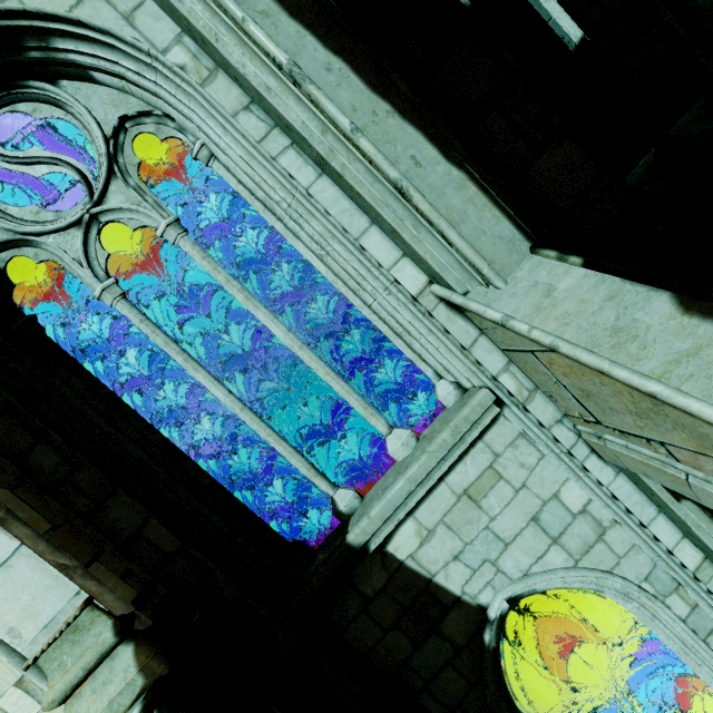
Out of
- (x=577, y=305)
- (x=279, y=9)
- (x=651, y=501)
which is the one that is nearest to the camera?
(x=577, y=305)

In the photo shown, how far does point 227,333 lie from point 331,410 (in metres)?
4.73

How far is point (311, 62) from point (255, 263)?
6.71m

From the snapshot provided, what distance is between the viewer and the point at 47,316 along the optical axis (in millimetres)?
3598

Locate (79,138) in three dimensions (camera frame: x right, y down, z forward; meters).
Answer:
(-5.45, -4.29, 7.02)

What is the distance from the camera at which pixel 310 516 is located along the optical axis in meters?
5.85

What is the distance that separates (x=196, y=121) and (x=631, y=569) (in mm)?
6057

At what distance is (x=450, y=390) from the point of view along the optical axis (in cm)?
353

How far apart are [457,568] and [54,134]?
952cm

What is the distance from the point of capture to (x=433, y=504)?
3436mm

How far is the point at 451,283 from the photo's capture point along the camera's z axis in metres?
2.96

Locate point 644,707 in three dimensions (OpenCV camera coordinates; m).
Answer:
(5.88, 7.18, 7.28)

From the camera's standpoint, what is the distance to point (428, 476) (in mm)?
3252

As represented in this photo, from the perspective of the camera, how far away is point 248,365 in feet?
26.1

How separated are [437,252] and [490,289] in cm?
52

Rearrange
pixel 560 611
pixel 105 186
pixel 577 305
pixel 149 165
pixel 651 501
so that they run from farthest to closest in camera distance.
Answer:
pixel 560 611, pixel 149 165, pixel 651 501, pixel 105 186, pixel 577 305

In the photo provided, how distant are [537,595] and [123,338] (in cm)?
1254

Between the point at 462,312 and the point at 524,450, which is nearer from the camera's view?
the point at 462,312

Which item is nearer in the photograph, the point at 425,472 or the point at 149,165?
the point at 425,472

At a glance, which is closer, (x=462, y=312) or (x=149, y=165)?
(x=462, y=312)

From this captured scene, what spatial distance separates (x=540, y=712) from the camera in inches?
328

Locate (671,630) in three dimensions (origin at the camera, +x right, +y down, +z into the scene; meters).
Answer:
(3.32, 2.88, 3.76)

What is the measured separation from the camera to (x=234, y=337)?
25.7ft
